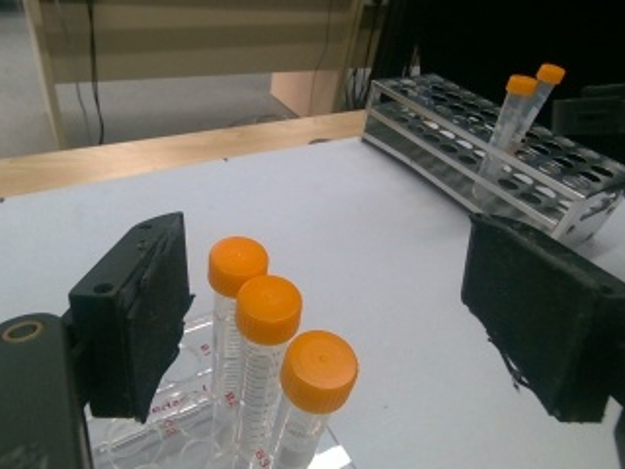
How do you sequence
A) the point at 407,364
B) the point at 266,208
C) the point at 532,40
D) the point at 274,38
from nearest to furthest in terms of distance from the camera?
1. the point at 407,364
2. the point at 266,208
3. the point at 532,40
4. the point at 274,38

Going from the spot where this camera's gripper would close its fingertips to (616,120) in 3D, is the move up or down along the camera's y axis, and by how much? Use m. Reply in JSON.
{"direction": "up", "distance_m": 0.079}

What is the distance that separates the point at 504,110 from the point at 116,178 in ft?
1.133

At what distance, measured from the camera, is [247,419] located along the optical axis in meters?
0.155

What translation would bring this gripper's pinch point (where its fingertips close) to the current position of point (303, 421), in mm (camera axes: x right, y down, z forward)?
(-5, 53, 12)

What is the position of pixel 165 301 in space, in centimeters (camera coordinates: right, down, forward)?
(-2.9, 1.3, 8.2)

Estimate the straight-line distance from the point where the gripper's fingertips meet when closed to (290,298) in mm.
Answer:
30

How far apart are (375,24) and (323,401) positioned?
5.940ft

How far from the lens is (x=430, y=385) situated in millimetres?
263

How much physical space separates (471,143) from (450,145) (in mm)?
21

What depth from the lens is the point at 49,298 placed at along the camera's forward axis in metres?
0.259

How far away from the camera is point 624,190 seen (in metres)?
0.387

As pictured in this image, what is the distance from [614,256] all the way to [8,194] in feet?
1.817

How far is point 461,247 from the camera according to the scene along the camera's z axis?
0.382 metres

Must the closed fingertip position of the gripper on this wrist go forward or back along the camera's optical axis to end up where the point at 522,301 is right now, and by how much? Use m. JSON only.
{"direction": "back", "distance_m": 0.025}

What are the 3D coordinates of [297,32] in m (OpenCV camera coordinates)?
(-0.058, -0.760, 1.588)

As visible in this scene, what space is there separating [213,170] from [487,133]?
0.858 ft

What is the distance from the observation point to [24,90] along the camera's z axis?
6.358ft

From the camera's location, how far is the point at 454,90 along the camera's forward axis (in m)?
0.488

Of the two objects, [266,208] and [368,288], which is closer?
[368,288]

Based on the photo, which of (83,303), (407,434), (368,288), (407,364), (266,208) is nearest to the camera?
(83,303)

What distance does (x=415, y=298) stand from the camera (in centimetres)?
32.2

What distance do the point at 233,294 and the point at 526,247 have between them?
90mm

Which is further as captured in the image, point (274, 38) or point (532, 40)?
point (274, 38)

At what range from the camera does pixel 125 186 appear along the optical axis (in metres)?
0.365

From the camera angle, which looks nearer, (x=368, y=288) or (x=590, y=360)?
(x=590, y=360)

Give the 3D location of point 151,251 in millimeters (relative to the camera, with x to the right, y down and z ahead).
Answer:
(-31, 3, 79)
